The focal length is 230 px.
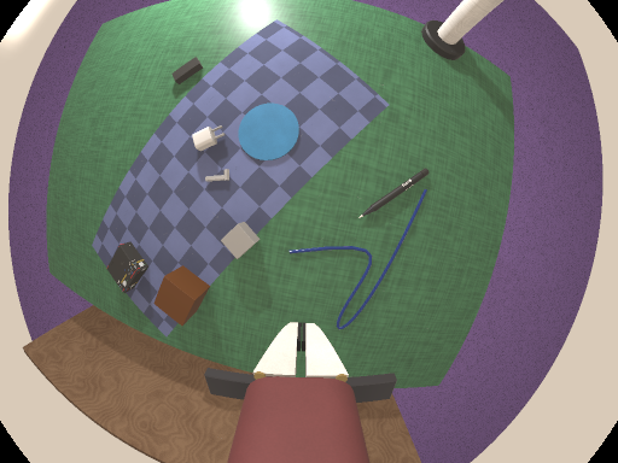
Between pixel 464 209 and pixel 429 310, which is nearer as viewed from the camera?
pixel 464 209

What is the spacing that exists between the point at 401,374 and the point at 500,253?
1.577m

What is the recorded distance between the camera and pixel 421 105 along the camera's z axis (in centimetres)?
28.7

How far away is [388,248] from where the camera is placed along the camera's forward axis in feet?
1.038

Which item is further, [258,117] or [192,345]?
[192,345]

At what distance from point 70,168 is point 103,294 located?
0.969 feet

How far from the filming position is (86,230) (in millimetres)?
305

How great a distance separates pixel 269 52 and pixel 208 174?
217 millimetres

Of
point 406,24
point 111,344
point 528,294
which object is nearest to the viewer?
point 406,24

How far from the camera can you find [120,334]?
473 mm

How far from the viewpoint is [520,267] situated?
4.257 ft

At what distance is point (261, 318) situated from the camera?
329 mm

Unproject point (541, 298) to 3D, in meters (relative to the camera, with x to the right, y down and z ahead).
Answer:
(2.398, 0.691, 1.358)

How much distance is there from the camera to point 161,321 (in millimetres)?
330

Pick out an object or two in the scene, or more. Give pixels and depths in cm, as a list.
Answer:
- pen (396, 192): 29.5 cm
- box (127, 267): 28.4 cm
- hex key (219, 176): 29.2 cm
- cube (240, 239): 27.8 cm
- plug (205, 138): 26.9 cm
- coaster (268, 132): 28.8 cm

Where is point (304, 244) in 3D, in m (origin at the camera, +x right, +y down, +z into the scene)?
(-0.006, 0.018, 0.314)

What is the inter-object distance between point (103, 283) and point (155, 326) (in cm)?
15.3

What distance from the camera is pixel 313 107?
287 mm
